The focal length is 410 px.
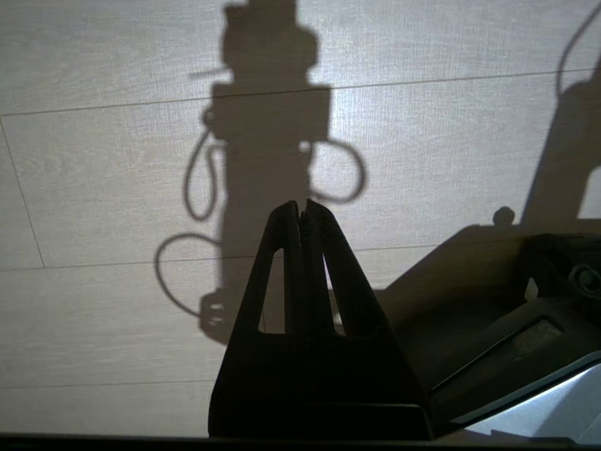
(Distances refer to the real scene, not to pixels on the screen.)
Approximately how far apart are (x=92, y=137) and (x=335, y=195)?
0.957ft

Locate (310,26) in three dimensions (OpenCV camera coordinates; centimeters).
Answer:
(1.0, -20.8, 43.0)

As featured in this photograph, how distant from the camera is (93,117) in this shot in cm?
44.7

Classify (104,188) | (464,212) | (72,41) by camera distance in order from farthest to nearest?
(464,212)
(104,188)
(72,41)

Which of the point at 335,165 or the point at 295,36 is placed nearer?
the point at 295,36

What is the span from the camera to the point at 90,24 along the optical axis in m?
0.414

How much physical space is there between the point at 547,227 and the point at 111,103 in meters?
0.539

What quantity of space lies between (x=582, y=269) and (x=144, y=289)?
47.6cm

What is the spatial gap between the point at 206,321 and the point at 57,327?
213 millimetres

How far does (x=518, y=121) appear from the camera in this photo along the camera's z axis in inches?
18.87

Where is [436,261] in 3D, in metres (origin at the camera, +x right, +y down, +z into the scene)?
(0.170, 0.046, 0.536)

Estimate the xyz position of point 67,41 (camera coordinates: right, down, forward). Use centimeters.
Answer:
(-25.0, -19.8, 41.8)

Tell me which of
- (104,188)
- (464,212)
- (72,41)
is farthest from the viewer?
(464,212)

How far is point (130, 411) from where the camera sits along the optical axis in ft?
1.994

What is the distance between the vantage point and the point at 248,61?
438mm

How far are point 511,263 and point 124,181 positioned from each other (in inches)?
19.43

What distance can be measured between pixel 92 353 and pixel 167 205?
10.31 inches

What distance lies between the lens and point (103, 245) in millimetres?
502

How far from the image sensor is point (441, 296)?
55.1cm

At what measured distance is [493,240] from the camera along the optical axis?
0.530 meters

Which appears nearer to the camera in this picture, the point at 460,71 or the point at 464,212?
the point at 460,71

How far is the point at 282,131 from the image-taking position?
467mm

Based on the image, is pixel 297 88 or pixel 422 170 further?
pixel 422 170
